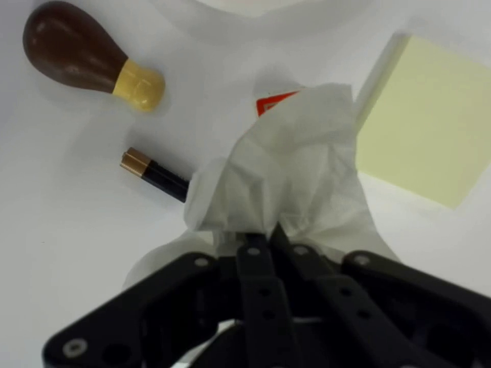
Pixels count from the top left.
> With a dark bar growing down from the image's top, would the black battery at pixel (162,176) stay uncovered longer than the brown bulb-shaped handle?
yes
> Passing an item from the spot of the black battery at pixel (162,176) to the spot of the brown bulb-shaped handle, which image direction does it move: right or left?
left
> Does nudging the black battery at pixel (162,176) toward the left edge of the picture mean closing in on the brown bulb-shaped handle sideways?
yes
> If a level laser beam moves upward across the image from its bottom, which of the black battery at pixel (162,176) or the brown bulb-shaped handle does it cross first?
the black battery
